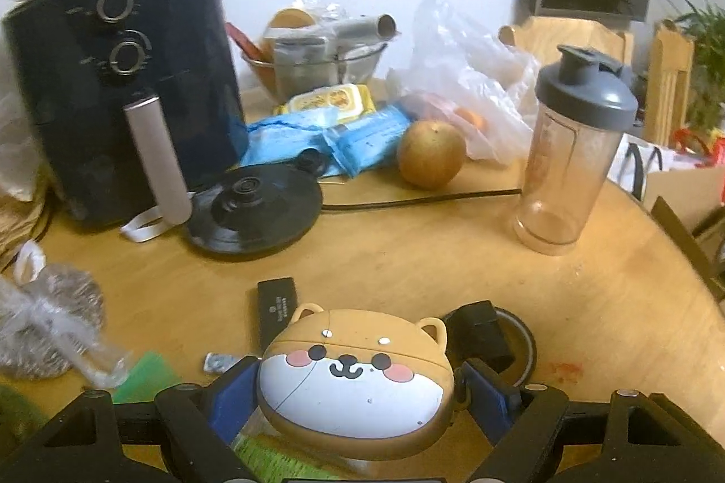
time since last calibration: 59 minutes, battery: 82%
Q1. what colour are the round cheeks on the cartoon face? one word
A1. pink

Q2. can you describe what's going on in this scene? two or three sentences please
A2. a gripper is holding a case with a cartoon dog face over a cluttered wooden table. behind it there's a dark appliance with a handle, a round black lid, some packets, a round fruit and a clear bottle. plastic bags and wooden chairs can be seen around the edges.

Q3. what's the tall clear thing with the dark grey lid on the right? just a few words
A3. a shaker bottle

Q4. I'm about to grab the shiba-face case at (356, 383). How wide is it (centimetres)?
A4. 6.3 cm

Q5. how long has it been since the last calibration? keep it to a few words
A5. 59 minutes

